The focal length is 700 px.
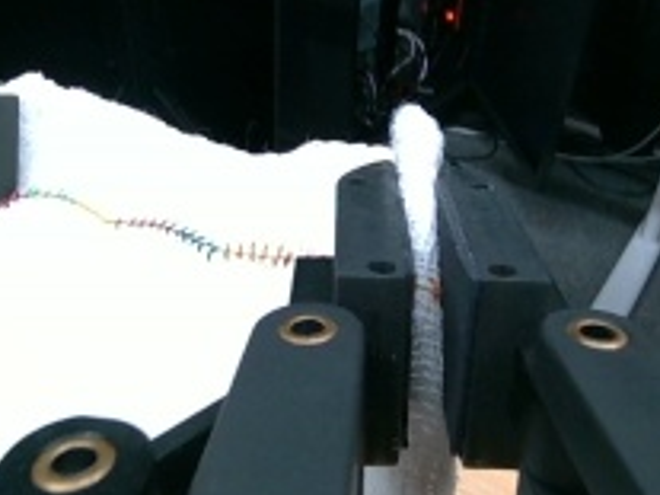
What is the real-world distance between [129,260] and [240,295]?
30 millimetres

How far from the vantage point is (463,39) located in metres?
1.92

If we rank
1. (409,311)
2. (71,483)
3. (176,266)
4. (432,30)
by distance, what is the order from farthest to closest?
(432,30), (176,266), (409,311), (71,483)

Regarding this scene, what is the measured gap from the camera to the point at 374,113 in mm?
1720

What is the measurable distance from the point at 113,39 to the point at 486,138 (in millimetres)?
1072

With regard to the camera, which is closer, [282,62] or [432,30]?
[282,62]

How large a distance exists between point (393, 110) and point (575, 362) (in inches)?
69.38

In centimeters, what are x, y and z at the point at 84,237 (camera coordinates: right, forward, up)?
(-5.6, 16.0, 0.2)

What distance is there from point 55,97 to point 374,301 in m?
0.11

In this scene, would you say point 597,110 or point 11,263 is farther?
point 597,110

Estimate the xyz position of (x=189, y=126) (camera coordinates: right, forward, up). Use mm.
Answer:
(-308, 1526, 269)

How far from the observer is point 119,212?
162 millimetres

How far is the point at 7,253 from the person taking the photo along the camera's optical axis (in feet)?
0.53

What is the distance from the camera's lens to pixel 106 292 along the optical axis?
15.5 centimetres

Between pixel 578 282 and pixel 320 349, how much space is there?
1.50m

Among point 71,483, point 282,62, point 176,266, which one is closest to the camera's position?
point 71,483

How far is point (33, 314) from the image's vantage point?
0.16 metres

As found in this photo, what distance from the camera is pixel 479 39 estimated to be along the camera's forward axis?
1.89 metres

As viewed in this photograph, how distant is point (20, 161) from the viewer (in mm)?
159

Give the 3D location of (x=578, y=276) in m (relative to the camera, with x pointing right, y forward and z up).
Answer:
(0.537, 1.481, -0.060)

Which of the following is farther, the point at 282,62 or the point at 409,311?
the point at 282,62

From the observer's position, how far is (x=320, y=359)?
6.8cm

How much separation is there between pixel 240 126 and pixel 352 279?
5.373 feet
